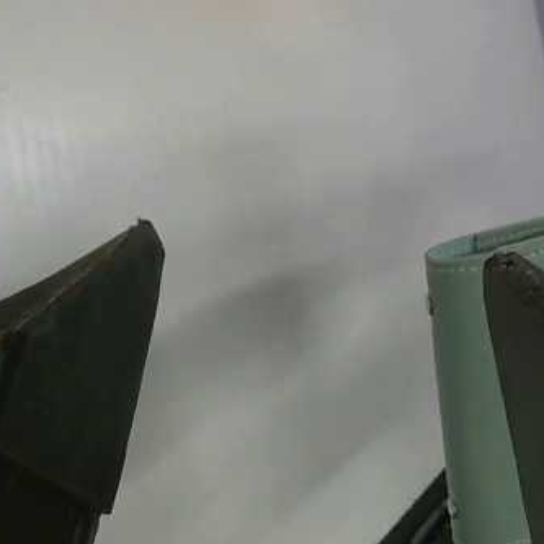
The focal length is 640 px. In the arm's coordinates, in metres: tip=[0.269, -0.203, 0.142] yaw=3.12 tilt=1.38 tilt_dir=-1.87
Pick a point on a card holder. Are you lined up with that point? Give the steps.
Card holder: at (468, 409)
Where the gripper would land if lowered vertically: (35, 316)
Error right in the image: about 0.073 m
Error up in the image: about -0.030 m
Image right, in the arm's axes = (cos(yaw), sin(yaw)) = (cos(3.12), sin(3.12)) = (-1.000, 0.022)
Image up, in the arm's axes = (-sin(yaw), cos(yaw)) = (-0.022, -1.000)
Move = error right * image right + error up * image up = 0.073 * (-1.000, 0.022) + (-0.030) * (-0.022, -1.000) = (-0.072, 0.032) m
Goal = tip + move = (0.269, -0.203) + (-0.072, 0.032) = (0.197, -0.171) m
Distance to move = sqrt((-0.072)^2 + 0.032^2) = 0.079 m
Lined up (within 0.02 m)? 0.079 >= 0.02, so no
